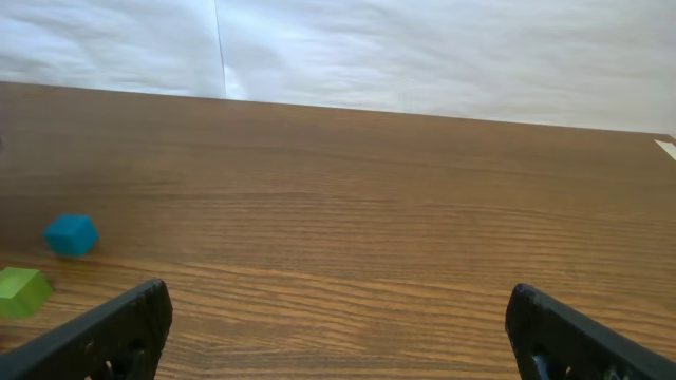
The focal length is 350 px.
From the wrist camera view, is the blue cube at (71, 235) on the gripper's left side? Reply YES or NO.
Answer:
YES
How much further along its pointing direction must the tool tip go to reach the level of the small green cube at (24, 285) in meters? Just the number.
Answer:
0.119
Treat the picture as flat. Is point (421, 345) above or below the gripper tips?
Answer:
below
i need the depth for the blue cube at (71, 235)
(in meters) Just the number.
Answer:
0.305
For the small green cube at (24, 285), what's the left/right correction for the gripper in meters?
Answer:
left by 0.239
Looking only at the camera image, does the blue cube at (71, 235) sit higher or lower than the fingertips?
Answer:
higher
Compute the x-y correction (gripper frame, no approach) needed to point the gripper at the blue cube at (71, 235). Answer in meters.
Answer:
left by 0.240 / down by 0.104
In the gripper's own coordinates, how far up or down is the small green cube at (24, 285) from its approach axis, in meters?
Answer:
down by 0.111
